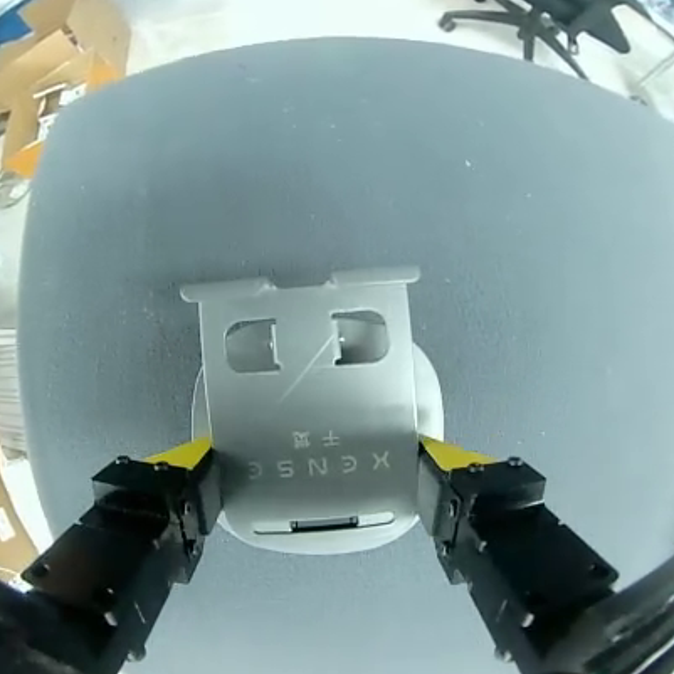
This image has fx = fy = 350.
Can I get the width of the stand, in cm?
The span of the stand from edge to edge is 6.4 centimetres.
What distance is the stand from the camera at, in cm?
In camera coordinates, the stand has a depth of 10.2 centimetres.
